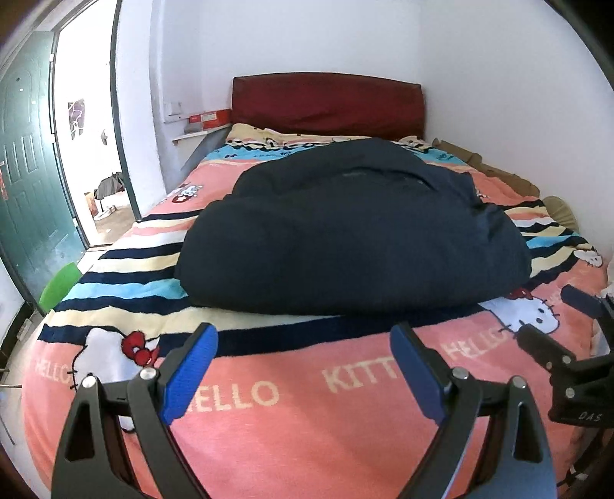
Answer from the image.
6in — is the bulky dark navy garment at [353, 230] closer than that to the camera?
No

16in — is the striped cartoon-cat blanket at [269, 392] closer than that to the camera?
Yes

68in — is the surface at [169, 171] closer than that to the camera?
Yes

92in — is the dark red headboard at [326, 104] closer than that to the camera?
Yes

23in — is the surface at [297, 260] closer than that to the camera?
Yes

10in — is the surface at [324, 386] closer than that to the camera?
Yes

